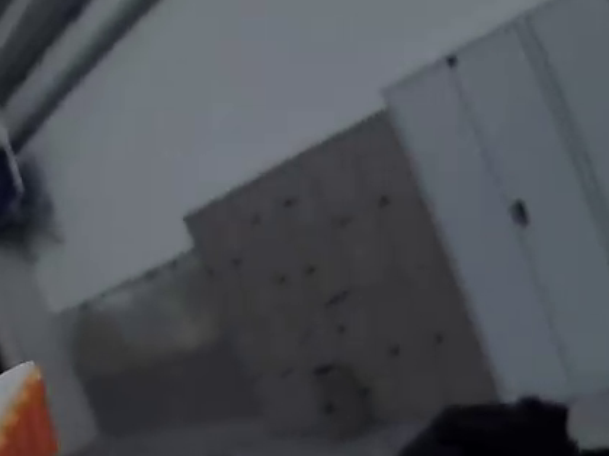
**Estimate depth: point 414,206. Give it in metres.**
The camera is 4.497 metres from point 414,206.

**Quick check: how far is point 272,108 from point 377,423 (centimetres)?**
About 214.8 centimetres.

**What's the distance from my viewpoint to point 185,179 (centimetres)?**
It's 575.4 centimetres away.

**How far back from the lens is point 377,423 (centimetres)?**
Maybe 516.3 centimetres.

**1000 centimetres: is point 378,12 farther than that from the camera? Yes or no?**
no

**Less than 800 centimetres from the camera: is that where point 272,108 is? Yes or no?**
yes

